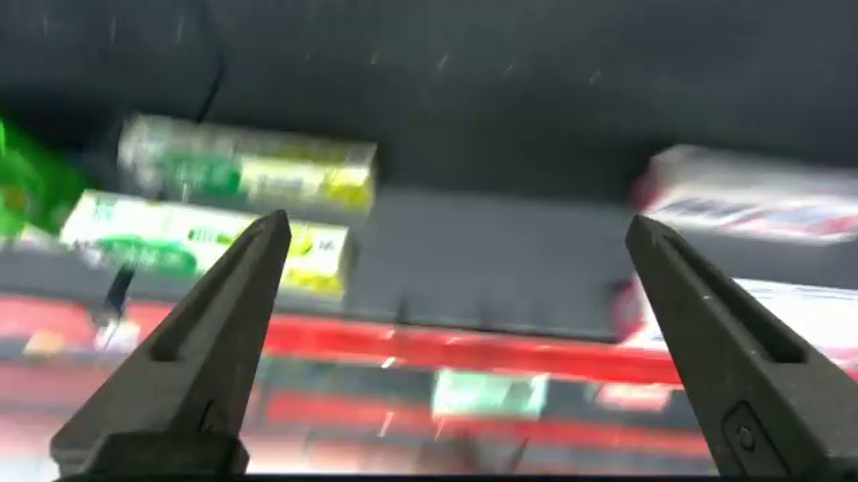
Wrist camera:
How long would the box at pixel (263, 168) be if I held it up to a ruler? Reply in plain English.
21.6cm, roughly.
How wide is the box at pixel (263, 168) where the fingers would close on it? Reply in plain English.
roughly 6.3cm
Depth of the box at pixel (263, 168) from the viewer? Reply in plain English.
Somewhere near 36.4cm.
